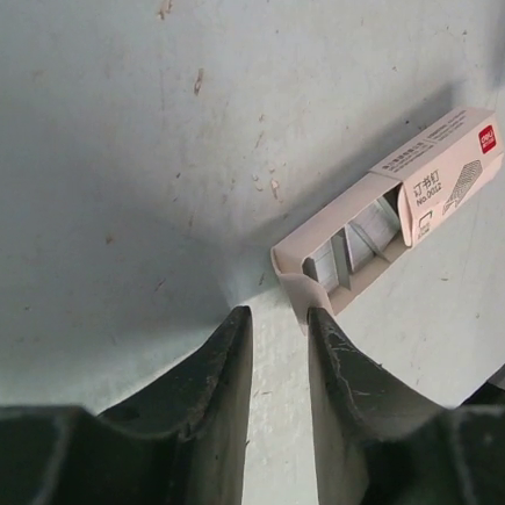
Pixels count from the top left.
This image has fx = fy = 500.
Suppose you drive the end effector forward by 10 cm. Would you still come up short of the white-and-red cardboard box at (435, 171)?
A) Yes
B) No
B
For alignment with the white-and-red cardboard box at (435, 171), would you move the gripper left or right?
A) left
B) right
B
